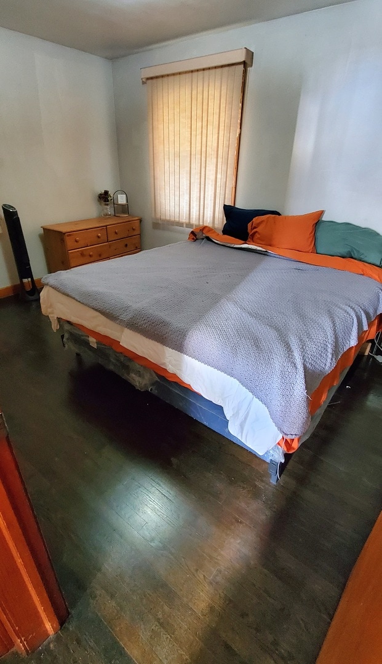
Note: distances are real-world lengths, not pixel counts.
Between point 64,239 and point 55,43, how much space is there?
175cm

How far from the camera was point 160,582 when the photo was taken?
1.11 meters

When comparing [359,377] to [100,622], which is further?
[359,377]

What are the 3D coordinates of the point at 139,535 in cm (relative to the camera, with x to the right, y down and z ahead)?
(-20, 78, 125)

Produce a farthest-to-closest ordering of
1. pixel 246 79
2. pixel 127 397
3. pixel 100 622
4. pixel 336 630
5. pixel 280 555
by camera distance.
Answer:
pixel 246 79 → pixel 127 397 → pixel 280 555 → pixel 100 622 → pixel 336 630

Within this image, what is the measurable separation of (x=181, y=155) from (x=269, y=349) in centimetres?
272

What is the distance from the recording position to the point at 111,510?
1337 millimetres

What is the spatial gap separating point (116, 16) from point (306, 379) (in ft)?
9.78

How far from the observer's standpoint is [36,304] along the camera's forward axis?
322cm

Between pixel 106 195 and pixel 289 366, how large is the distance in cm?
341

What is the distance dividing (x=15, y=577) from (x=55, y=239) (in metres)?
3.09

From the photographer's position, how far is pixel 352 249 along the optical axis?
2.34 m

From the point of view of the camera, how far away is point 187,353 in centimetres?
137

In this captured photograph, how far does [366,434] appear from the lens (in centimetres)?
174

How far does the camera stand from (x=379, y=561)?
744 millimetres

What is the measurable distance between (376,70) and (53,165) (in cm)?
290

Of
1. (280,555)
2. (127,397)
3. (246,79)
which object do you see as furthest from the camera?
(246,79)

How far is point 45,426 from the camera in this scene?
5.74 ft

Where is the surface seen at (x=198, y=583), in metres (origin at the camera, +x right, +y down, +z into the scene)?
(0.03, 0.86, 1.11)

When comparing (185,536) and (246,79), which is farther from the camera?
(246,79)

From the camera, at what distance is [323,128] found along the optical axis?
2.49 m

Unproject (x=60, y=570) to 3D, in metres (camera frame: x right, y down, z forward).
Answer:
(-0.46, 0.84, 1.14)
